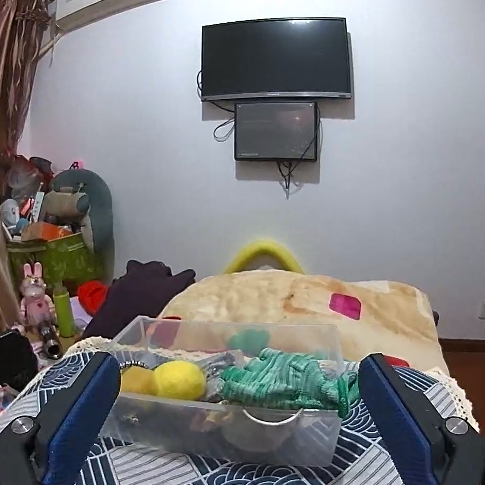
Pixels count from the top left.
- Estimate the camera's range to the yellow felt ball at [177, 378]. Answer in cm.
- The depth is 27.0 cm.
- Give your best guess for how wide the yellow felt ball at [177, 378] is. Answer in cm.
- Somewhere near 4.5 cm.
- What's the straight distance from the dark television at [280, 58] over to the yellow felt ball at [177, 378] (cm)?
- About 152.7 cm apart.
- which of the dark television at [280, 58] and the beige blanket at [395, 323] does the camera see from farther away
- The dark television, I'd say.
